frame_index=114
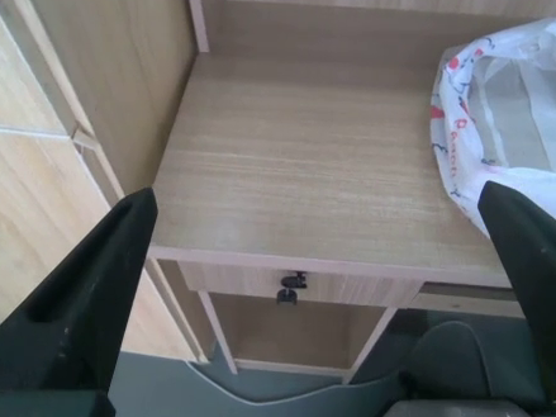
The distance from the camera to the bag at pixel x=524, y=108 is 56.0 centimetres.
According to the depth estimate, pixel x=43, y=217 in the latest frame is 49.5 centimetres from the camera.
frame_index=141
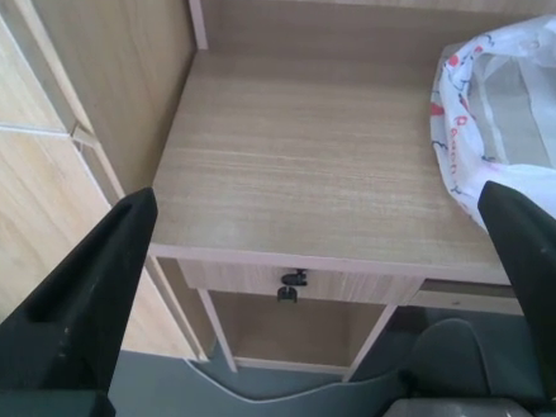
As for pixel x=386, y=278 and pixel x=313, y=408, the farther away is pixel x=313, y=408.
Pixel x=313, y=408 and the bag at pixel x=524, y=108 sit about 79.7 centimetres from each other.
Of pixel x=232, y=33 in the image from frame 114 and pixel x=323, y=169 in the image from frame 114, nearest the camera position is pixel x=323, y=169 in the image from frame 114.
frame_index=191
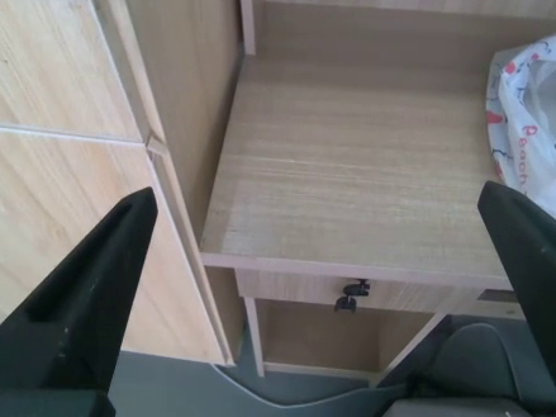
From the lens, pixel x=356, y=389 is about 102.2 centimetres away.
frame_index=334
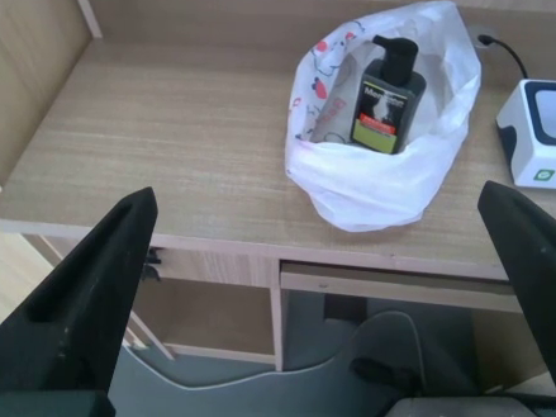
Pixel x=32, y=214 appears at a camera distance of 45.5 centimetres.
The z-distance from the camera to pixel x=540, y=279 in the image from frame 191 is 10.0 centimetres.
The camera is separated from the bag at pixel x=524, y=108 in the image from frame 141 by 55.6 centimetres.
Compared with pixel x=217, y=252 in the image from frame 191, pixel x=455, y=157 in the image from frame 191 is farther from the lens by 8.0 centimetres.
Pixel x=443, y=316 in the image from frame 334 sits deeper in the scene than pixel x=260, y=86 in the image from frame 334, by 54.2 centimetres.
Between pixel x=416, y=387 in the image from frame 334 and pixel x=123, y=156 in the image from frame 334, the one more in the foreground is pixel x=123, y=156 in the image from frame 334.
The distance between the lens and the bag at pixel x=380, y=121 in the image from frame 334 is 47.0 centimetres.
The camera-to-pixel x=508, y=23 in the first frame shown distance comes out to 68.4 centimetres.
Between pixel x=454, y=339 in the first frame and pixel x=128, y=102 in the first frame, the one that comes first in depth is pixel x=128, y=102 in the first frame.
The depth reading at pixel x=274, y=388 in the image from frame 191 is 102.2 centimetres.
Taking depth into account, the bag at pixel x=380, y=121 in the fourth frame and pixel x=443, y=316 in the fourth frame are 83.0 centimetres apart.
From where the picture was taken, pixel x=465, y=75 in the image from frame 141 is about 54.2 centimetres away.
